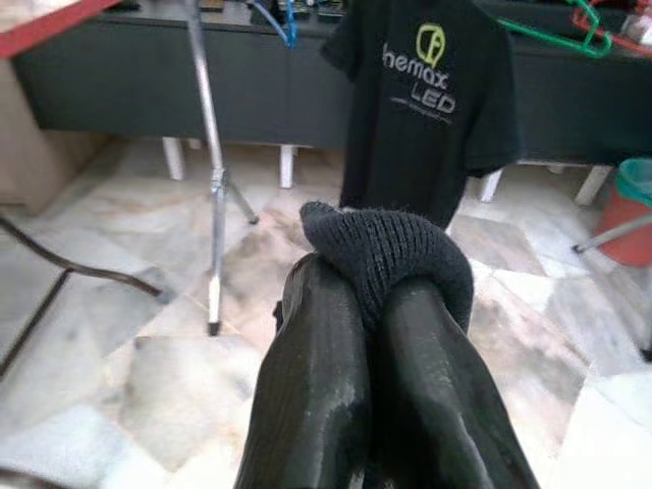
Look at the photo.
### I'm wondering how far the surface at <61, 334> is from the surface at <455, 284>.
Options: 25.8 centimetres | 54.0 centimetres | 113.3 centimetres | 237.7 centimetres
113.3 centimetres

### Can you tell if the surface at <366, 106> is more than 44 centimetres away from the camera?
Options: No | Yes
Yes

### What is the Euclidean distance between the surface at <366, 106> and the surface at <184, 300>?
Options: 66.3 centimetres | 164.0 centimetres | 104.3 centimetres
66.3 centimetres

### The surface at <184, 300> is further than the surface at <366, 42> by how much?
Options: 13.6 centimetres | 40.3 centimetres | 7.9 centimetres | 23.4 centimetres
23.4 centimetres

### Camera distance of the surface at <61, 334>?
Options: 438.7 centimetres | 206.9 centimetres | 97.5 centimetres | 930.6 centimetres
97.5 centimetres

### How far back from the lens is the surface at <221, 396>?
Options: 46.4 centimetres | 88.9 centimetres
88.9 centimetres

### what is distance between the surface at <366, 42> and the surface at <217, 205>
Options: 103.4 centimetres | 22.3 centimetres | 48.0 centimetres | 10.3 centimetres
48.0 centimetres

